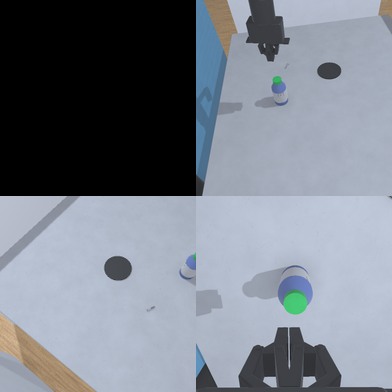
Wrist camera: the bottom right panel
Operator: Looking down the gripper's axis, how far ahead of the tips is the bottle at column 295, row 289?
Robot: 9.2 centimeters
